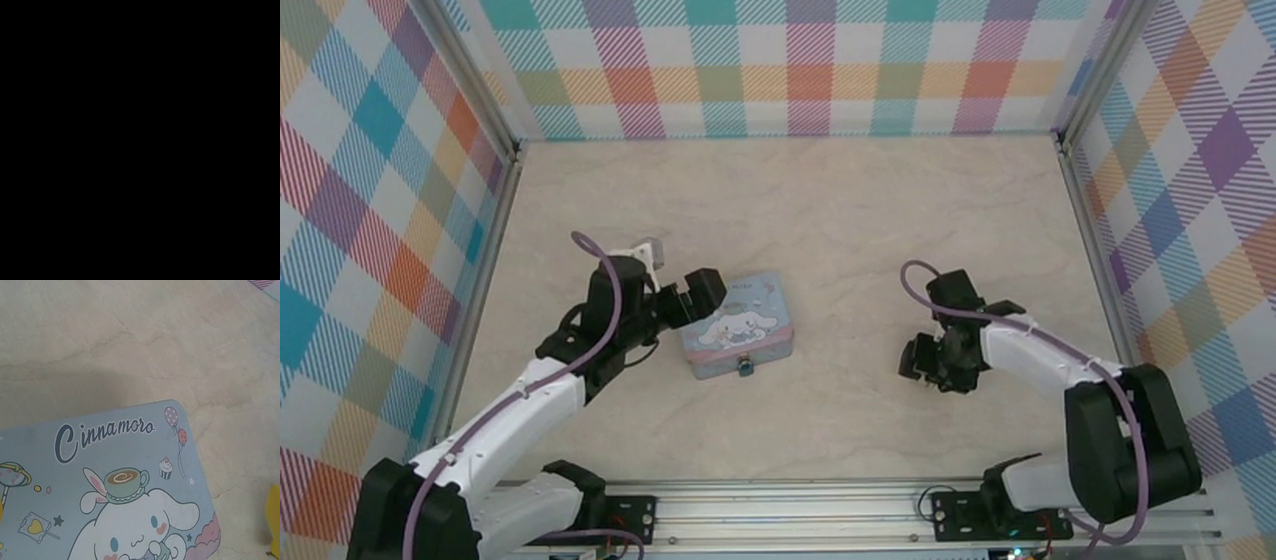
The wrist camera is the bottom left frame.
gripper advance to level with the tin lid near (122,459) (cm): 8
